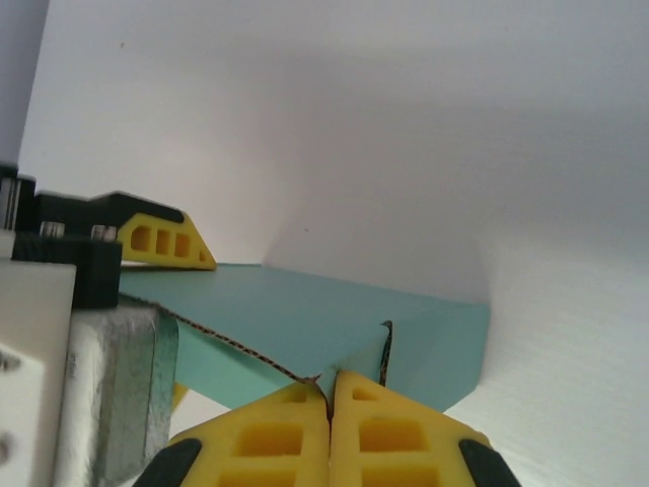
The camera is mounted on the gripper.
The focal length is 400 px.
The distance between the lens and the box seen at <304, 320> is 0.119 meters.
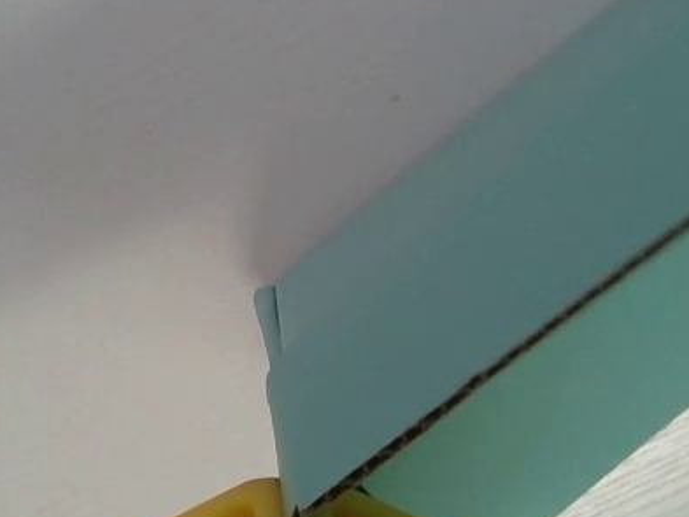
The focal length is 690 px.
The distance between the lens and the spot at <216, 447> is 0.212 meters.
